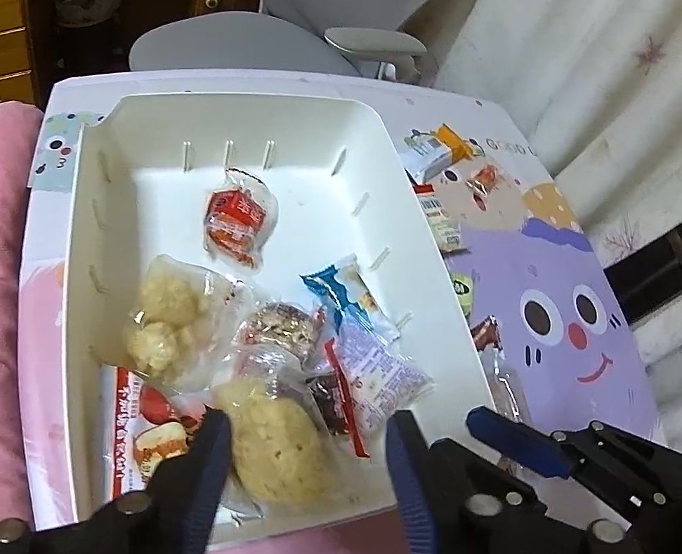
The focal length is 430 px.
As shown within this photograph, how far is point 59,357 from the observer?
26.3cm

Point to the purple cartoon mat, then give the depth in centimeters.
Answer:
(573, 288), 48.5 centimeters

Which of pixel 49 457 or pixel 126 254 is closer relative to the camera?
pixel 49 457

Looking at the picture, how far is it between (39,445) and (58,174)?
0.25 metres

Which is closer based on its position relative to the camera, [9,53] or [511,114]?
[511,114]

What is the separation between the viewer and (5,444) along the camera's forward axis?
0.31 metres

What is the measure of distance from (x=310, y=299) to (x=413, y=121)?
314mm

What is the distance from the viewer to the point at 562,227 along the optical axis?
1.776 ft

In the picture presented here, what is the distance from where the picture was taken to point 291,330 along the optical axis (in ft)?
0.96

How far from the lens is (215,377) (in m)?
0.29

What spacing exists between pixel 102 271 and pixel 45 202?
106mm

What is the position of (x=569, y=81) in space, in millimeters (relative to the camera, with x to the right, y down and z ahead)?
(355, -306, 552)

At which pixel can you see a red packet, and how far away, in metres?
(239,218), 0.334 metres

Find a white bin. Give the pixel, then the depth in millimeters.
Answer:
[74, 288], 217 millimeters

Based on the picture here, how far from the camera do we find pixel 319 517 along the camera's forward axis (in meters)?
0.20

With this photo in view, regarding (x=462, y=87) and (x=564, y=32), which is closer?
(x=564, y=32)

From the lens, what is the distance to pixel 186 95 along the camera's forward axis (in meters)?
0.31

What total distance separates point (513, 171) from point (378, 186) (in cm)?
29.6

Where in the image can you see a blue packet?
(341, 295)

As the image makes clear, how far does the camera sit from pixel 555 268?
48.8cm

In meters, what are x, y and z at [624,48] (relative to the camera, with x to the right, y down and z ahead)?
(0.397, -0.323, 0.443)
